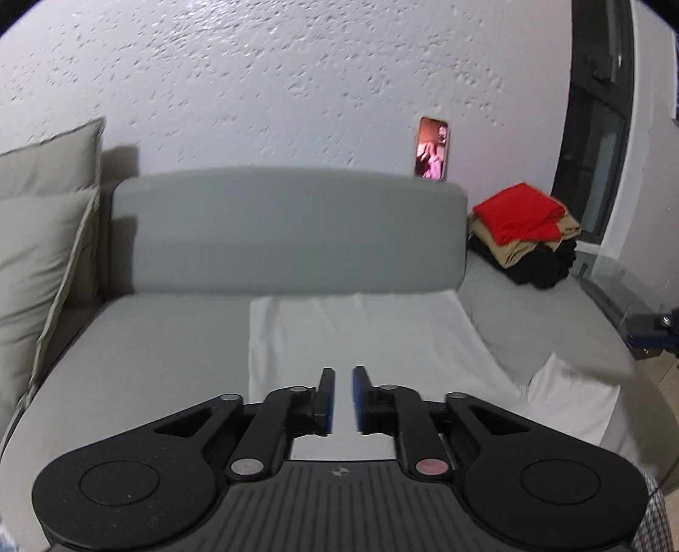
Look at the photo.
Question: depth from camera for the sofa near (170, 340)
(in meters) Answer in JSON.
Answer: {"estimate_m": 0.486}

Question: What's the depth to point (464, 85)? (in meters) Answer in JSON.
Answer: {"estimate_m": 0.595}

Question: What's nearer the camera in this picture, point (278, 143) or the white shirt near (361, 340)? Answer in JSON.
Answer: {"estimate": "white shirt near (361, 340)"}

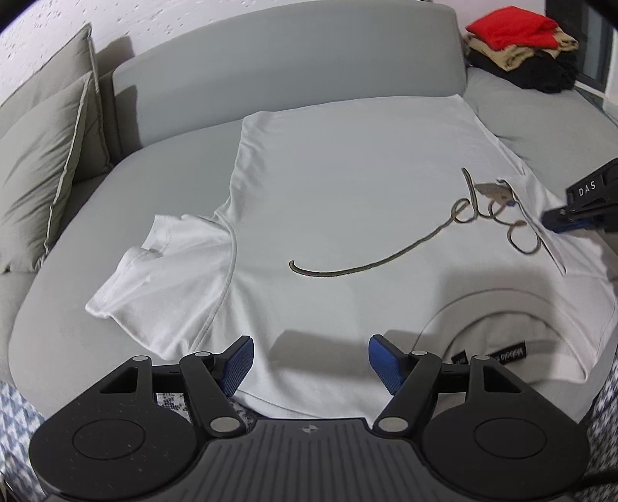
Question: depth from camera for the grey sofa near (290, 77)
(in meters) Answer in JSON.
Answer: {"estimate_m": 0.480}

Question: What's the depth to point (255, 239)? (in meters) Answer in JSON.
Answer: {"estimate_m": 0.261}

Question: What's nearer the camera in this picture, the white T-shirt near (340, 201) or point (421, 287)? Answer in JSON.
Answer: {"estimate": "point (421, 287)"}

